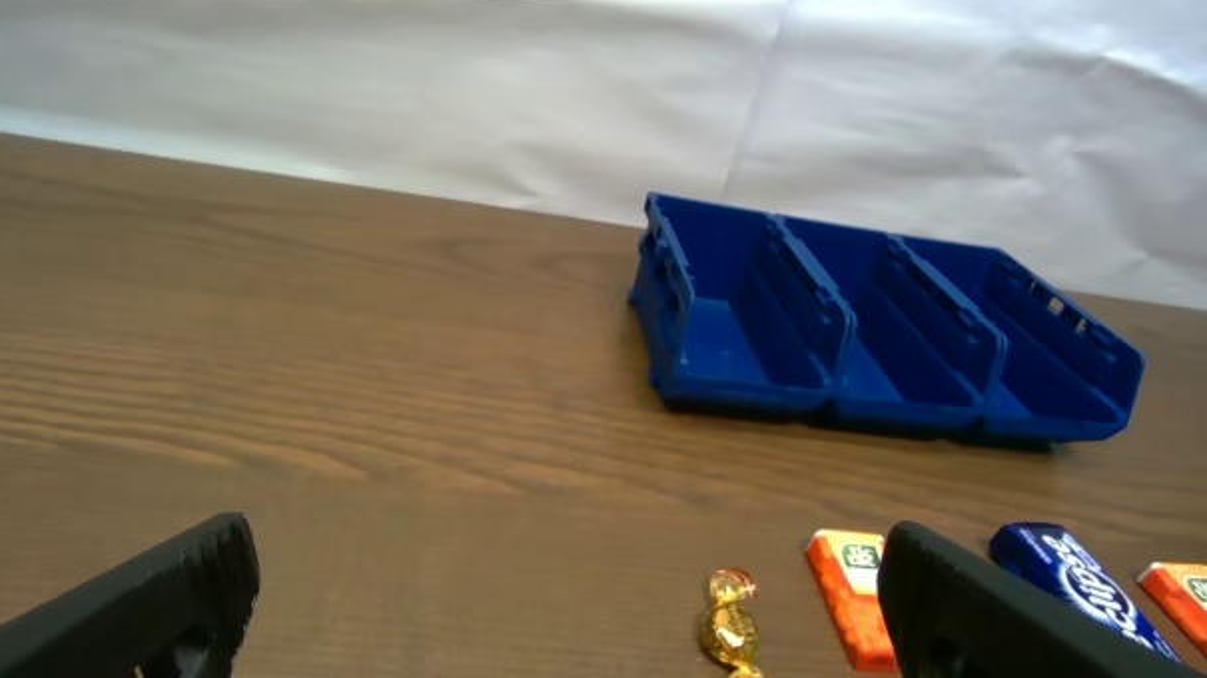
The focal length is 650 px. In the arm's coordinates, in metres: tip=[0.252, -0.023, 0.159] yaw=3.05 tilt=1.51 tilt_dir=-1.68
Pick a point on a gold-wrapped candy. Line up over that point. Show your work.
Gold-wrapped candy: at (731, 635)
Where the gripper would land: below the image
Offset right in the image ≈ 0.094 m
Offset up in the image ≈ 0.099 m
Image right, in the arm's axes = (cos(yaw), sin(yaw)) = (cos(3.05), sin(3.05)) = (-0.996, 0.091)
Image up, in the arm's axes = (-sin(yaw), cos(yaw)) = (-0.091, -0.996)
Move = offset right * image right + offset up * image up = 0.094 * (-0.996, 0.091) + 0.099 * (-0.091, -0.996) = (-0.103, -0.090) m
Goal = tip + move = (0.252, -0.023) + (-0.103, -0.090) = (0.149, -0.113) m
Distance to move = sqrt((-0.103)^2 + (-0.090)^2) = 0.137 m
Lined up before moving (within 0.02 m)? 0.137 >= 0.02, so no
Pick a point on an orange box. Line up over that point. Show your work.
Orange box: at (844, 551)
Where the gripper would land: below the image
Offset right in the image ≈ 0.161 m
Offset up in the image ≈ 0.154 m
Image right, in the arm's axes = (cos(yaw), sin(yaw)) = (cos(3.05), sin(3.05)) = (-0.996, 0.091)
Image up, in the arm's axes = (-sin(yaw), cos(yaw)) = (-0.091, -0.996)
Move = offset right * image right + offset up * image up = 0.161 * (-0.996, 0.091) + 0.154 * (-0.091, -0.996) = (-0.174, -0.139) m
Goal = tip + move = (0.252, -0.023) + (-0.174, -0.139) = (0.078, -0.162) m
Distance to move = sqrt((-0.174)^2 + (-0.139)^2) = 0.223 m
Lined up before moving (within 0.02 m)? 0.223 >= 0.02, so no
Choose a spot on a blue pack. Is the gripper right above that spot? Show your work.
Blue pack: at (1036, 549)
Where the gripper would land: below the image
Offset right in the image ≈ 0.258 m
Offset up in the image ≈ 0.165 m
Image right, in the arm's axes = (cos(yaw), sin(yaw)) = (cos(3.05), sin(3.05)) = (-0.996, 0.091)
Image up, in the arm's axes = (-sin(yaw), cos(yaw)) = (-0.091, -0.996)
Move = offset right * image right + offset up * image up = 0.258 * (-0.996, 0.091) + 0.165 * (-0.091, -0.996) = (-0.272, -0.141) m
Goal = tip + move = (0.252, -0.023) + (-0.272, -0.141) = (-0.020, -0.164) m
Distance to move = sqrt((-0.272)^2 + (-0.141)^2) = 0.306 m
Lined up (within 0.02 m)? 0.306 >= 0.02, so no
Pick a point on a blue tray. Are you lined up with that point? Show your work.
Blue tray: at (844, 326)
Where the gripper would land: below the image
Offset right in the image ≈ 0.168 m
Offset up in the image ≈ 0.261 m
Image right, in the arm's axes = (cos(yaw), sin(yaw)) = (cos(3.05), sin(3.05)) = (-0.996, 0.091)
Image up, in the arm's axes = (-sin(yaw), cos(yaw)) = (-0.091, -0.996)
Move = offset right * image right + offset up * image up = 0.168 * (-0.996, 0.091) + 0.261 * (-0.091, -0.996) = (-0.191, -0.245) m
Goal = tip + move = (0.252, -0.023) + (-0.191, -0.245) = (0.061, -0.268) m
Distance to move = sqrt((-0.191)^2 + (-0.245)^2) = 0.311 m
Lined up (within 0.02 m)? 0.311 >= 0.02, so no
